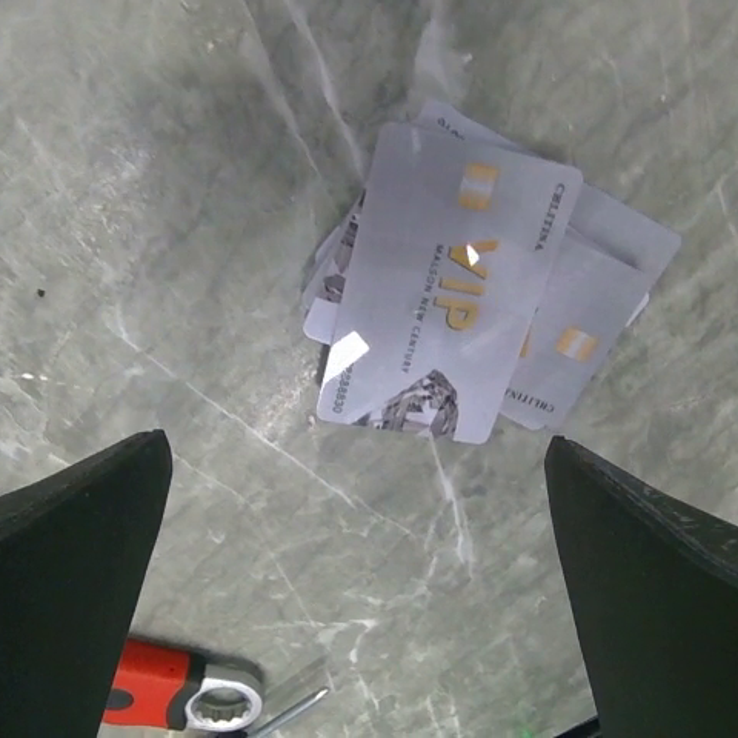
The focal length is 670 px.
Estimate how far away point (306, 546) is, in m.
0.23
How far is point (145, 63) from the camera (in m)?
0.16
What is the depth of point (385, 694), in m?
0.27
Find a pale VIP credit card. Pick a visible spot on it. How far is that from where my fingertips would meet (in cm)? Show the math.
Where the fingertips would meet: pixel (355, 451), depth: about 14.9 cm
Pale VIP credit card: pixel (468, 208), depth: about 17.1 cm
Forward = object depth - fingertip depth = 17.1 - 14.9 = 2.2 cm
Right of the fingertips: about 2.8 cm
Down from the fingertips: about -6.0 cm
Straight-line distance = sqrt(forward^2 + right^2 + down^2) = sqrt(2.2^2 + 2.8^2 + (-6.0)^2) = 7.0 cm
